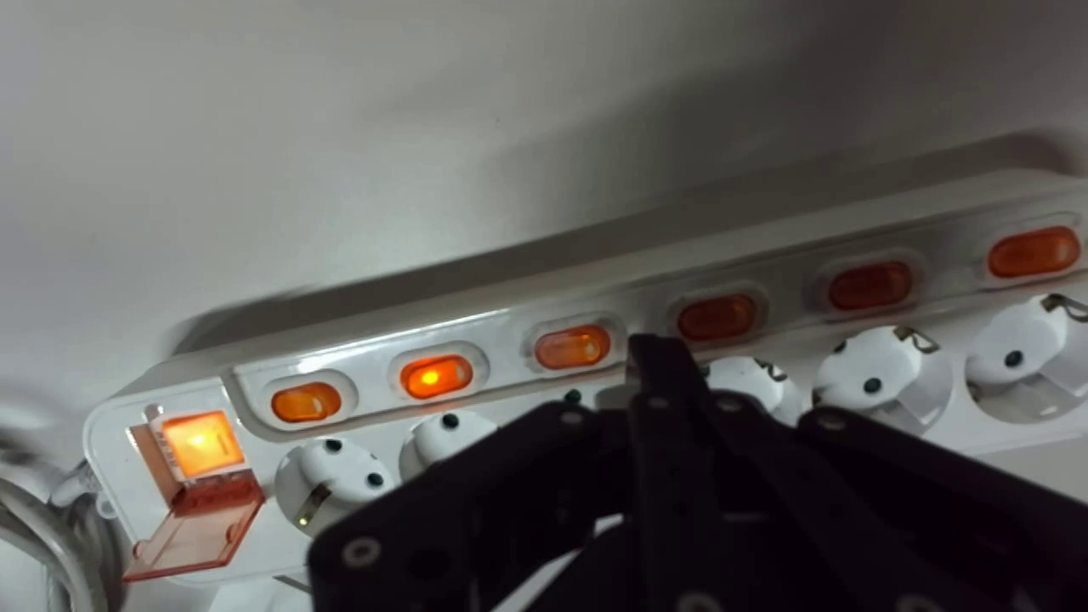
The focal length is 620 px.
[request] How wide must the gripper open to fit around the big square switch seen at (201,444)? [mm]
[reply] Just about 25 millimeters.
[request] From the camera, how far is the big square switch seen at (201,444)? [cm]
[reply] Looks like 19.9 centimeters.
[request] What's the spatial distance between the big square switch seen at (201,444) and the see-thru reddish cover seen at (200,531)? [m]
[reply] Just about 0.027 meters.
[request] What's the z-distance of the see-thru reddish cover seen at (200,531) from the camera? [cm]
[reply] It's about 19.2 centimeters away.
